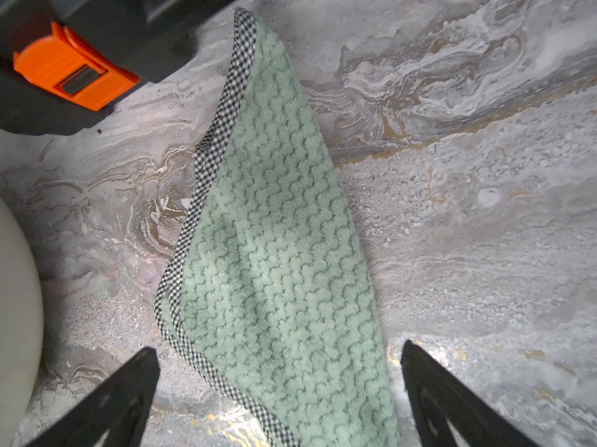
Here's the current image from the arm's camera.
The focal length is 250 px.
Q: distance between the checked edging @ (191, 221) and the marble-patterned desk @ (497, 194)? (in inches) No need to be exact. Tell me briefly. About 7 inches, straight-line.
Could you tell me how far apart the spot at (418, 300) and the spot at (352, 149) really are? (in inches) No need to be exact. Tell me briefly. It's about 4 inches.
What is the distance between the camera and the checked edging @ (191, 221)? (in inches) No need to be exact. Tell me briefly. I'd say 6 inches.
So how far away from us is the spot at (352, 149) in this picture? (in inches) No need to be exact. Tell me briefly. 6 inches, roughly.
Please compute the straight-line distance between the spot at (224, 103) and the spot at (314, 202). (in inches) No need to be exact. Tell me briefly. I get 3 inches.
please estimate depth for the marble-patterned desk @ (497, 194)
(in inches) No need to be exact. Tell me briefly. The camera is 6 inches from the marble-patterned desk @ (497, 194).
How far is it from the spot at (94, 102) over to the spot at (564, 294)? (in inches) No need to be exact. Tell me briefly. Around 12 inches.
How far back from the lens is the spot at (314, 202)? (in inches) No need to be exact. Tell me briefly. Maybe 6 inches.
